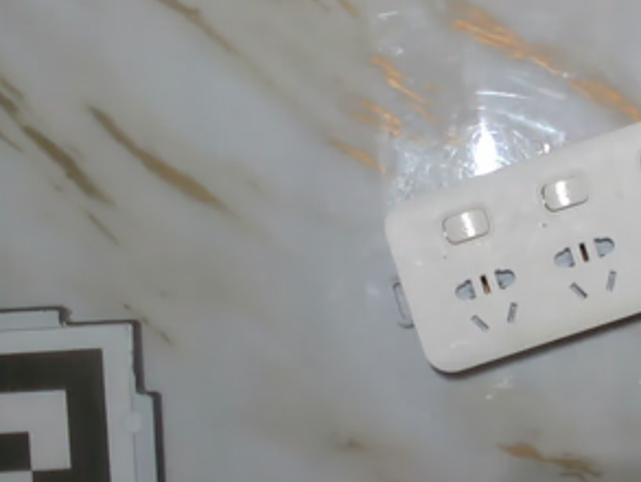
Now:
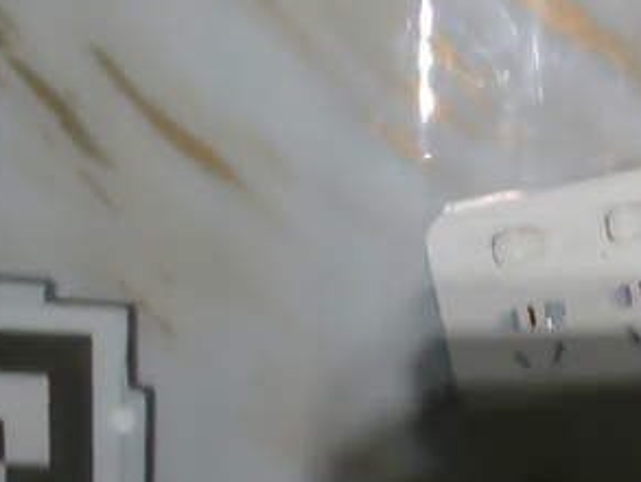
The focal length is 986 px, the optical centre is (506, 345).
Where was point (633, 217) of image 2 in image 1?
[566, 188]
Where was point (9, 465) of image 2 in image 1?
[36, 473]
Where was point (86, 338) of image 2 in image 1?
[97, 353]
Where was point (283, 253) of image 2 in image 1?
[265, 260]
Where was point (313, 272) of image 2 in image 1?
[294, 275]
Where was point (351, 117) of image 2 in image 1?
[315, 135]
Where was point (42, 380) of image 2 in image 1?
[61, 394]
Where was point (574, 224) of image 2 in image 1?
[514, 198]
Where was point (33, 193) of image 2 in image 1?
[48, 231]
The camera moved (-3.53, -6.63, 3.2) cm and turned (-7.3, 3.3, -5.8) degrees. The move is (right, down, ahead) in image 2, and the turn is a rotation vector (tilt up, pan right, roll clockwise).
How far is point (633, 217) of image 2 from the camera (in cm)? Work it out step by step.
Match in image 1: (566, 188)
Lens distortion: small
With the camera's turn undone = (566, 188) rotated by (7.3, -3.3, 5.8) degrees = (532, 61)
Shift in y = 61 − 217 = -156 px
Pixels from centre = 61 − 345 = -284 px
Depth = (focal length × move down − pixels from centre × move ahead) ÷ shift = (986 × (-6.63) − (-284) × 3.2) ÷ (-156) = (-6537.18 − (-908.8)) ÷ (-156) = -5628.38 ÷ (-156) = 36.1 cm
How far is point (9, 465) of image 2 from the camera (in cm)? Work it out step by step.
Match in image 1: (36, 473)
Lens distortion: small
With the camera's turn undone = (36, 473) rotated by (7.3, -3.3, 5.8) degrees = (-37, 297)
Shift in y = 297 − 465 = -168 px
Pixels from centre = 297 − 345 = -48 px
Depth = (focal length × move down − pixels from centre × move ahead) ÷ shift = (986 × (-6.63) − (-48) × 3.2) ÷ (-168) = (-6537.18 − (-153.6)) ÷ (-168) = -6383.58 ÷ (-168) = 38.0 cm
